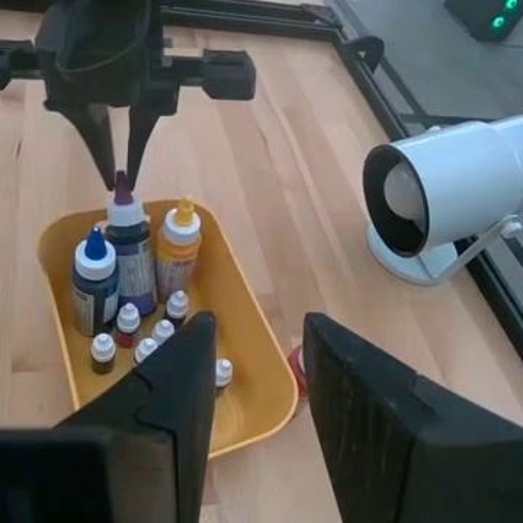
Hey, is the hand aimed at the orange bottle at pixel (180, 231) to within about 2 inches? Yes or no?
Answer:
no
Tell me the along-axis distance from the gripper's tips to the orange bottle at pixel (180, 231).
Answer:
0.250 metres
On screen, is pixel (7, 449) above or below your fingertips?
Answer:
below
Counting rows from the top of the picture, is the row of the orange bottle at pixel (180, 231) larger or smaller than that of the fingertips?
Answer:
smaller
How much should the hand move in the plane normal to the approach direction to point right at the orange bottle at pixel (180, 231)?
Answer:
left 0.040 metres / down 0.051 metres
